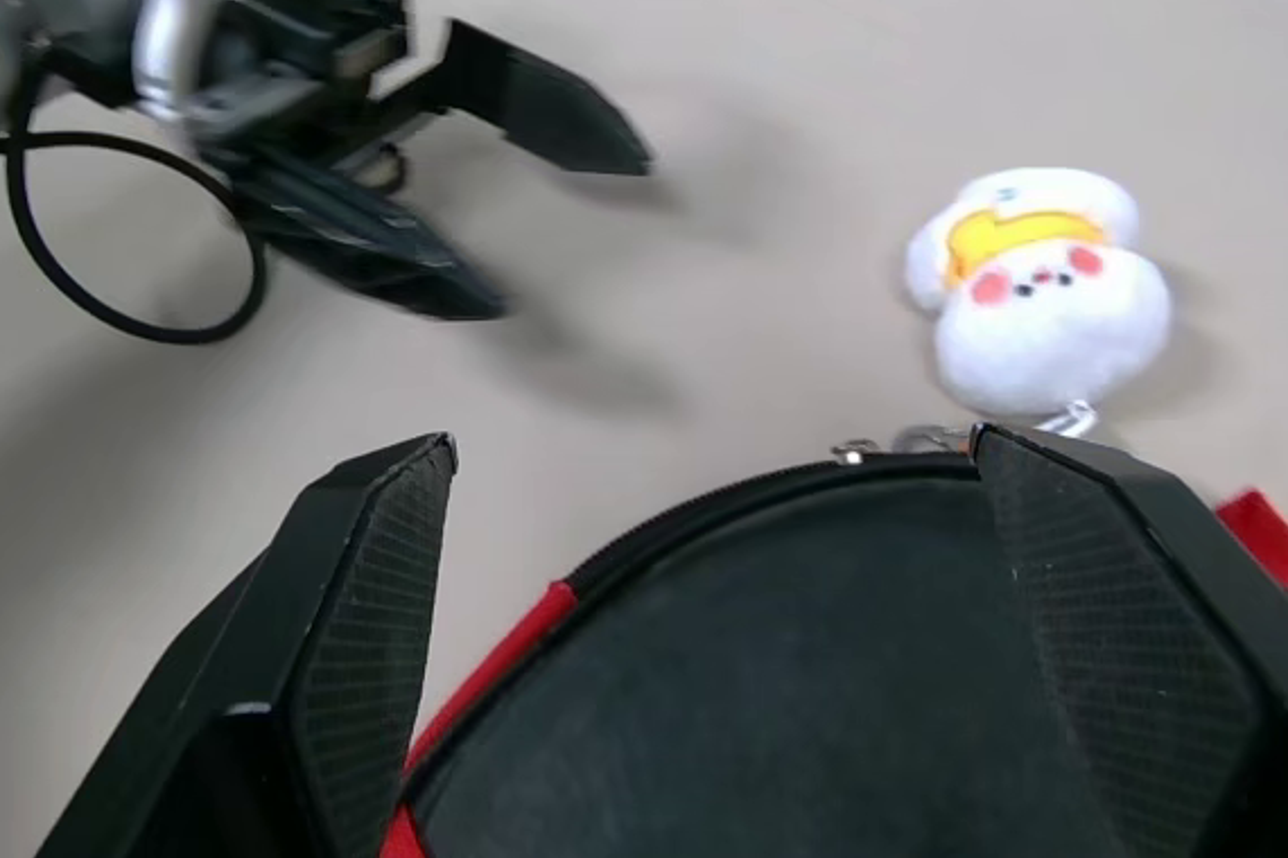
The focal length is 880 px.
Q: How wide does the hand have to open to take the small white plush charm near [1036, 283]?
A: Something like 5.0 centimeters.
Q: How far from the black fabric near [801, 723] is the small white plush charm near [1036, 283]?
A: Estimated: 12.2 centimeters.
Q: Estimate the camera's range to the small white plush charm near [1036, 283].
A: I'd estimate 21.7 centimeters.
